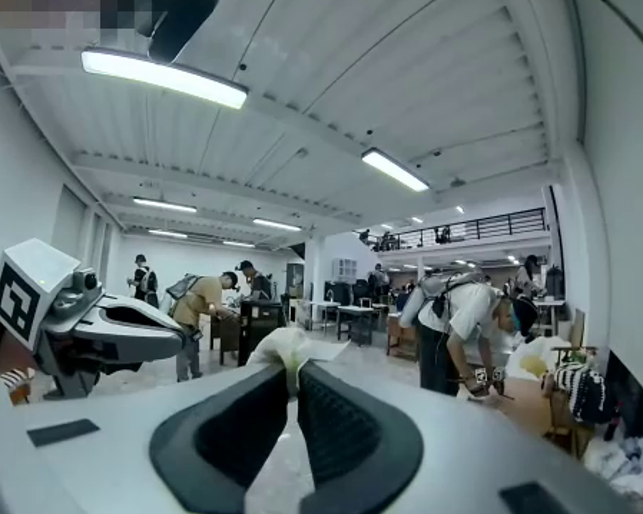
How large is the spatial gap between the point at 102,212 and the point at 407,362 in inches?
273.44

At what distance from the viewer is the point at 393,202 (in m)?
4.00

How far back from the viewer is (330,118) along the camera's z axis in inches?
76.13

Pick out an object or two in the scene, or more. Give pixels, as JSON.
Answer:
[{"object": "tea bag", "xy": [288, 351]}]

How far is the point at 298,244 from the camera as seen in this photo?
4961mm

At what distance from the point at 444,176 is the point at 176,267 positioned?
215.46 inches

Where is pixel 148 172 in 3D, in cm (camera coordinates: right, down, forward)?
(-250.5, -125.6, 244.2)

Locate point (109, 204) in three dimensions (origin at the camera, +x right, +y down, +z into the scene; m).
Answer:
(-4.410, -1.128, 3.209)

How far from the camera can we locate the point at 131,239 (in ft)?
12.75

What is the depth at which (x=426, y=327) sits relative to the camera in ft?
5.00

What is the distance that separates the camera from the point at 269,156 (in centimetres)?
260.4

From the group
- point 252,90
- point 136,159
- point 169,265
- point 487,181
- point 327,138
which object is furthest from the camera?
point 169,265

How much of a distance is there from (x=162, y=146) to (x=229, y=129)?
102.3 centimetres

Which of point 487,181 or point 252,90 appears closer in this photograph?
point 252,90

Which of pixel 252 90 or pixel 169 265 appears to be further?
pixel 169 265

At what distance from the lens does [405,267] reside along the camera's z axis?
5.72 meters

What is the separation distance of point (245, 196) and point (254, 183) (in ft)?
0.86

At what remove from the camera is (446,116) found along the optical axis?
1.80m
